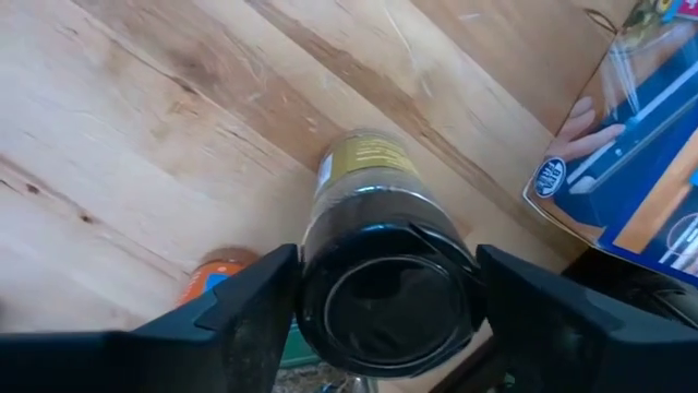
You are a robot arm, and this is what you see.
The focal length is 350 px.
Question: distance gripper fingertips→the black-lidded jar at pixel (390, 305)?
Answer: 2.2 cm

